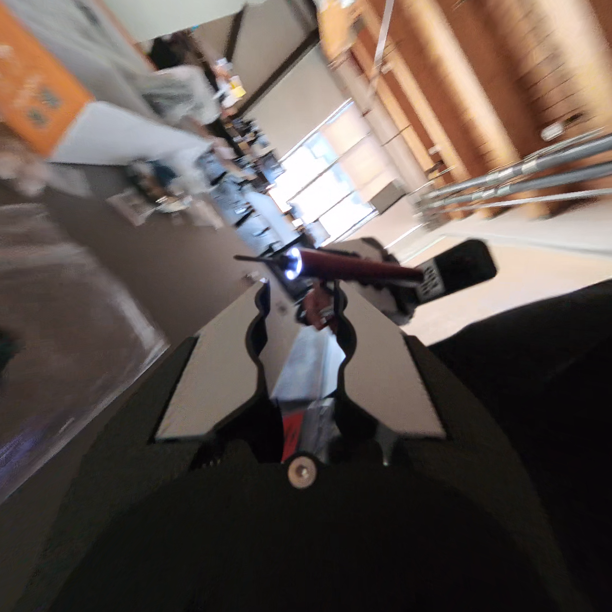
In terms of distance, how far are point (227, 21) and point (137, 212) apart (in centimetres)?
680.7

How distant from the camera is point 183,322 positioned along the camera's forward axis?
0.301m

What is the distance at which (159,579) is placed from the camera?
39 millimetres

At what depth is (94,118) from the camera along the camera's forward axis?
26.5cm

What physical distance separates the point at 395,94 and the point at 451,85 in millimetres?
1215

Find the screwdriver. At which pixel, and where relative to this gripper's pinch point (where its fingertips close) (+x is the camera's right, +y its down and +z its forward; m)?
(357,266), offset (0.039, -0.015, 0.042)

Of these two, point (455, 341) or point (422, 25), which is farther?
point (422, 25)

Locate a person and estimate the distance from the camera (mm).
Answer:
[178,89], 425 mm

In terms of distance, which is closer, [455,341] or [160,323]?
[160,323]

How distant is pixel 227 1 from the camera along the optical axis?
1.459 feet

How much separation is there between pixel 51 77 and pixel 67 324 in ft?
0.762

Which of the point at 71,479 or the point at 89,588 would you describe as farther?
the point at 71,479

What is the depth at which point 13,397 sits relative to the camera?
154mm

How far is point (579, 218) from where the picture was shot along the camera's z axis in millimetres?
2520

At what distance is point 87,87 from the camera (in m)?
0.350

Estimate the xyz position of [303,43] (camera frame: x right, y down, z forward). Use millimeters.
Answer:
(-51, -4972, 4870)

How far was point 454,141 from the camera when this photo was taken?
145.87 inches

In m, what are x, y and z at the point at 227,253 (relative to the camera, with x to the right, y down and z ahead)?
(-0.152, -0.102, 0.500)

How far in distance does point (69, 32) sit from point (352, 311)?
515 millimetres
